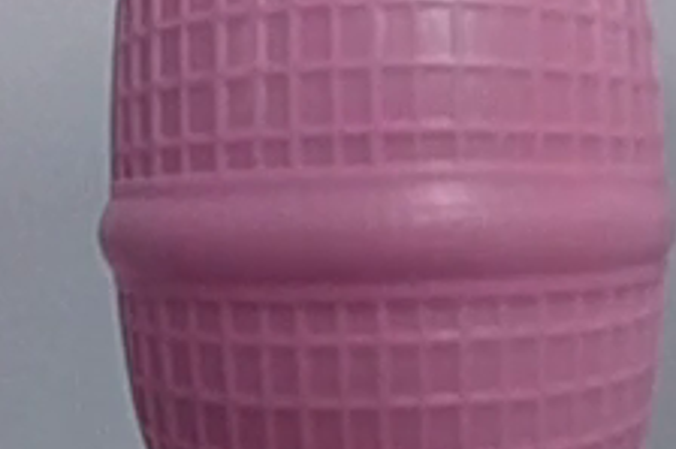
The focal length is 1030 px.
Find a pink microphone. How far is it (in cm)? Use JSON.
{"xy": [387, 284], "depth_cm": 6.5}
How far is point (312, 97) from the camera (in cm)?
6.5
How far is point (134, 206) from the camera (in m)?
0.071
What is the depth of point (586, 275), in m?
0.070
